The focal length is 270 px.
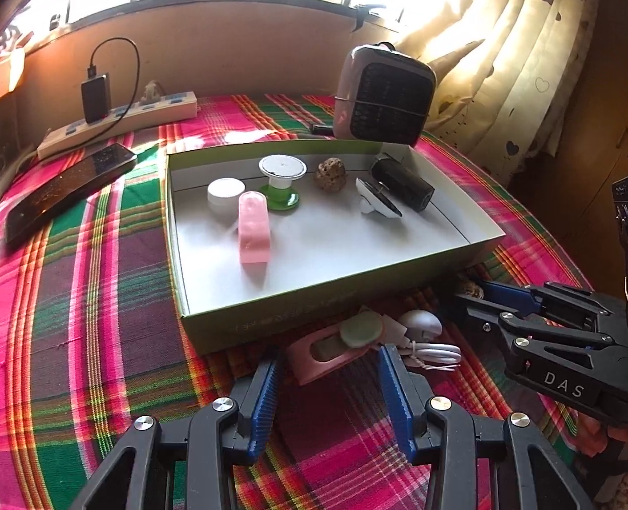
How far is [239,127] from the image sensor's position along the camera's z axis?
1.032 ft

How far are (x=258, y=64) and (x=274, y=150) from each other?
1.188 feet

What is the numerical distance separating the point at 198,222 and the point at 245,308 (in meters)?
0.10

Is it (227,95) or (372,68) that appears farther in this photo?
(227,95)

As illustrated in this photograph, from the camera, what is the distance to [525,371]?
8.5 cm

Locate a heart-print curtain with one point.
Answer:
(499, 68)

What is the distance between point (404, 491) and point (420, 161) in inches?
11.07

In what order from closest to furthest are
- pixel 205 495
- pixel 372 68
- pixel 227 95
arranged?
pixel 205 495 → pixel 372 68 → pixel 227 95

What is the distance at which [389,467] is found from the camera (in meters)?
0.10

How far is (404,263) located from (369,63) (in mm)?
235

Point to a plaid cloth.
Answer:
(86,299)

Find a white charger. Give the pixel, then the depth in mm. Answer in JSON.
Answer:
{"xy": [421, 325], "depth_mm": 129}

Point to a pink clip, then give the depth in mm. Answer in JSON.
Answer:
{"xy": [326, 353], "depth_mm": 114}

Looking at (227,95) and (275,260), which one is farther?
(227,95)

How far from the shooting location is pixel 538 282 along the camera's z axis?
21.9cm

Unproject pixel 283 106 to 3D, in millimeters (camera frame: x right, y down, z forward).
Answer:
(-53, -250, 409)

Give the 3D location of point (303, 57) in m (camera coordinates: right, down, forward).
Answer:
(-0.026, -0.400, 0.446)

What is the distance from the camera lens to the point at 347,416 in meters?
0.11

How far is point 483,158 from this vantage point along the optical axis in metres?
0.75

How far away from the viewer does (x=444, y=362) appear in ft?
0.40

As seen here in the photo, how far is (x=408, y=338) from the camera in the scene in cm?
12.9
